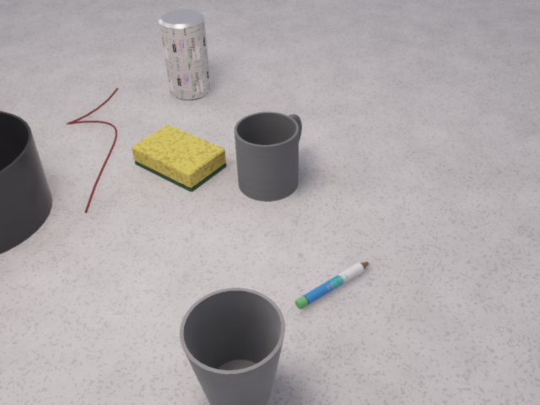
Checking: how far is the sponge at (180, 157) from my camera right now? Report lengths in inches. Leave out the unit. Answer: 27.7
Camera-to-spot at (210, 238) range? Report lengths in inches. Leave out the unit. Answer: 24.8
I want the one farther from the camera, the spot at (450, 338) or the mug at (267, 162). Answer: mug at (267, 162)
